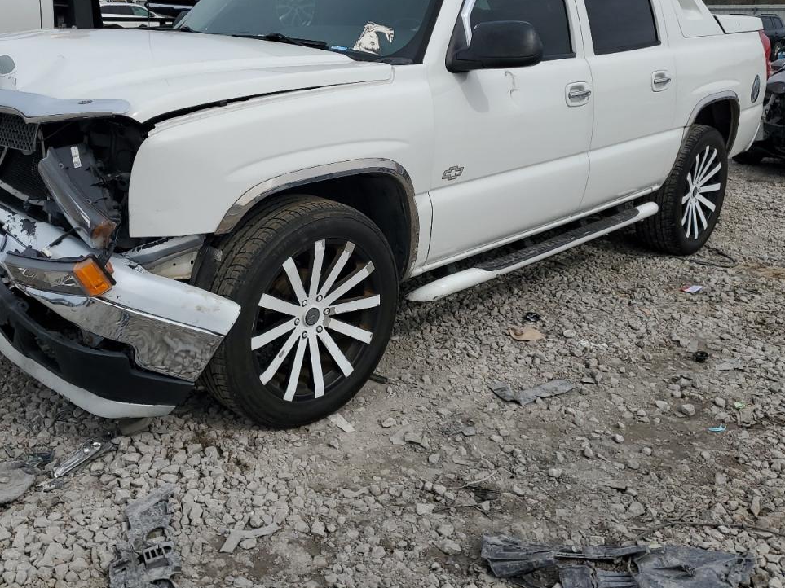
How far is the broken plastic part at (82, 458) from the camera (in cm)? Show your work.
Edges: (51, 476), (112, 440)
Real span: about 25.2 cm
Span in pixels = sqrt((112 - 51)^2 + (476 - 440)^2) = 71 px
Focal length: about 820 px
Distance = focal length * real span / span in pixels = 820 * 25.2 / 71 = 291.0 cm
